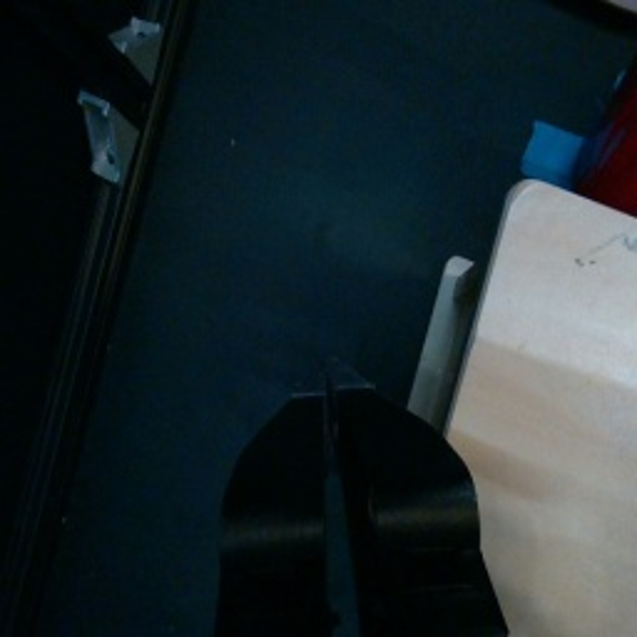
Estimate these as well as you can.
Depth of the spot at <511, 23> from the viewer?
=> It's about 22.4 centimeters away.
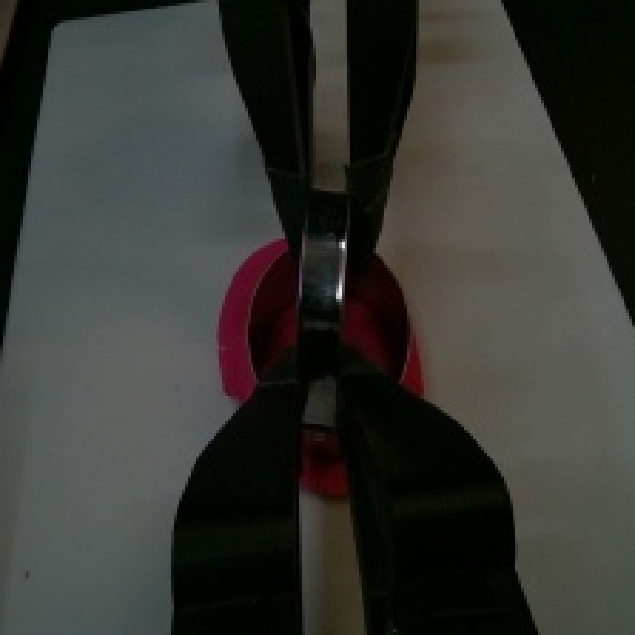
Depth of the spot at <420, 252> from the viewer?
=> It's about 18.0 centimeters away.
